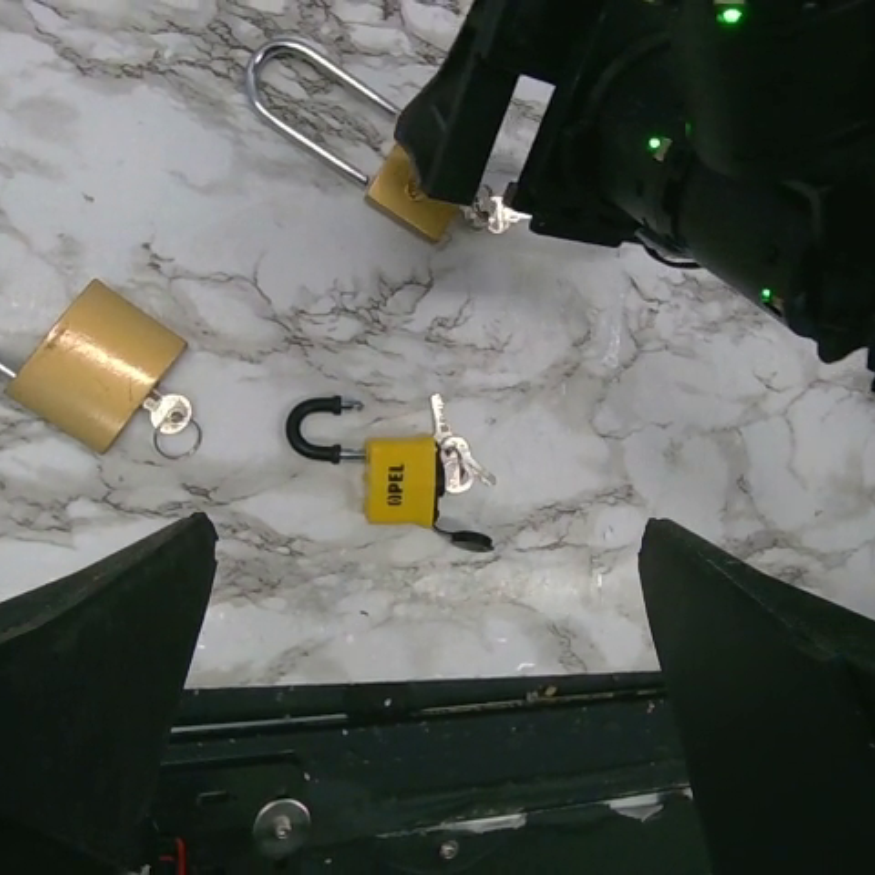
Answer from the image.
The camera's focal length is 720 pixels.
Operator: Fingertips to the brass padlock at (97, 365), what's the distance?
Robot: ~245 mm.
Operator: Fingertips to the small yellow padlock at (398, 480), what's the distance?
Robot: ~219 mm.
